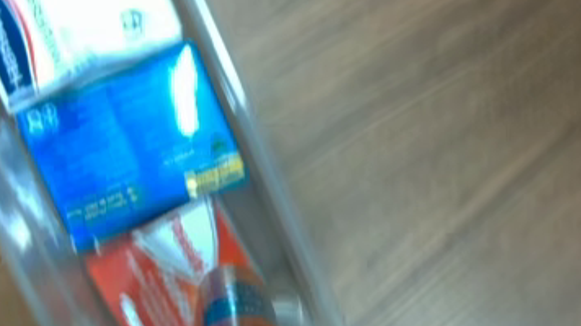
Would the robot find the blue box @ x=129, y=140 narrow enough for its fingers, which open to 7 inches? yes
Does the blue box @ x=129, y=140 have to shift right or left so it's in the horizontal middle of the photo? right
